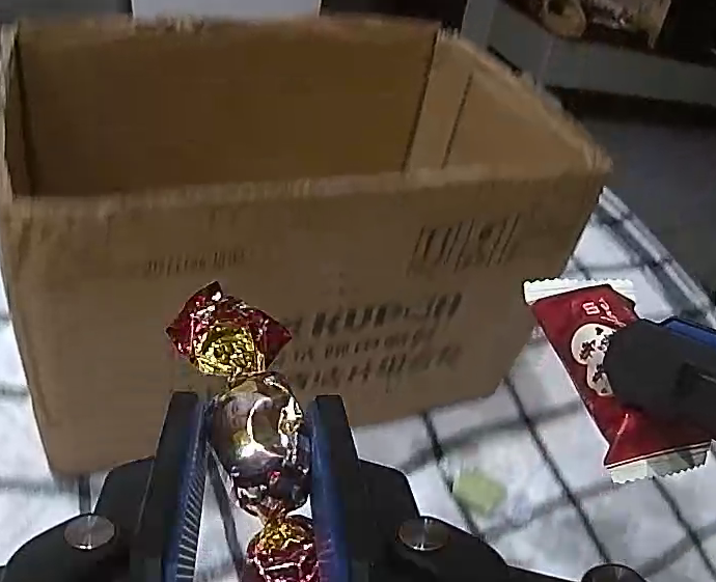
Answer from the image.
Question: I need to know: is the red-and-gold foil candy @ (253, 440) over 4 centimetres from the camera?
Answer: Yes

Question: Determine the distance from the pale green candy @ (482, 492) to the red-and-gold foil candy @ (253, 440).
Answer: 20.8 centimetres

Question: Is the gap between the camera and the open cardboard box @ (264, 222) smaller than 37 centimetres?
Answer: Yes

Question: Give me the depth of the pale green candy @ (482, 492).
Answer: 29.0 centimetres

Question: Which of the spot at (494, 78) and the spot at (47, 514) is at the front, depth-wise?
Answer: The spot at (47, 514)

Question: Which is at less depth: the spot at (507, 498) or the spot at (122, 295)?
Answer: The spot at (122, 295)

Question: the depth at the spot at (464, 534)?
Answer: 8.2 centimetres

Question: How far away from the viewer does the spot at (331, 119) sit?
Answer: 34.6 centimetres

